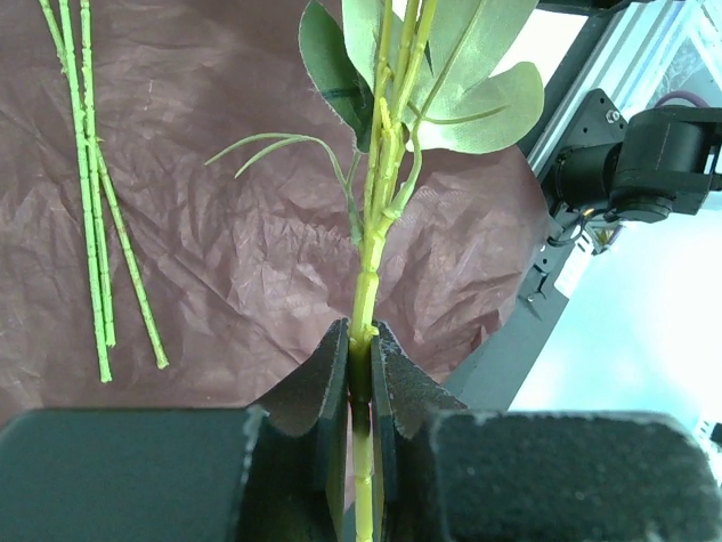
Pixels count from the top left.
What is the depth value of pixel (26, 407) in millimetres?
297
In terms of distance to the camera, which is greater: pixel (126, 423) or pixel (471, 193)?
pixel (471, 193)
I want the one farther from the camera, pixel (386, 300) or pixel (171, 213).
pixel (386, 300)
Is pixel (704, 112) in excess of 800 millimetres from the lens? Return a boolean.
False
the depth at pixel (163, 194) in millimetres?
318
